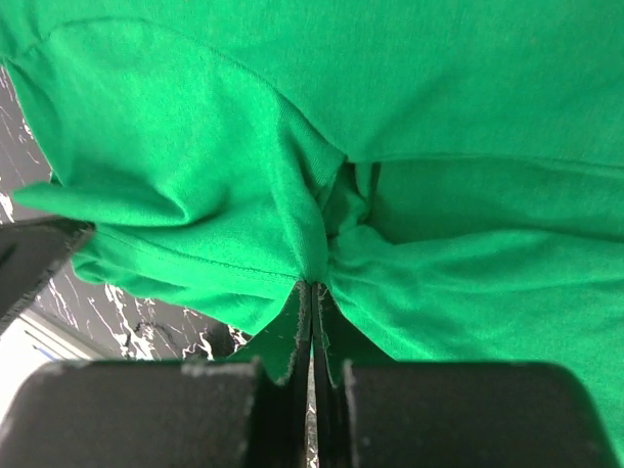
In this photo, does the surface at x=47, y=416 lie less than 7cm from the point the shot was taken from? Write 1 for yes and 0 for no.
1

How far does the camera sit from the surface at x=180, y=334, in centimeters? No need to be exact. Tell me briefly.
Relative to the camera, the surface at x=180, y=334 sits at a depth of 29cm.

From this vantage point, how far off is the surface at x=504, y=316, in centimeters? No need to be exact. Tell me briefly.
Along the camera's viewing axis, the surface at x=504, y=316 is 13cm out.

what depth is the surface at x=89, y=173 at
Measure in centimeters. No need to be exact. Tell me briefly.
The surface at x=89, y=173 sits 22cm from the camera.

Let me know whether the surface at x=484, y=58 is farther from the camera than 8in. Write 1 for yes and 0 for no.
0

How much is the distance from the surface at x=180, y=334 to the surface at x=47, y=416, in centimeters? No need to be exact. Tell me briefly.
The distance of the surface at x=180, y=334 from the surface at x=47, y=416 is about 27cm.

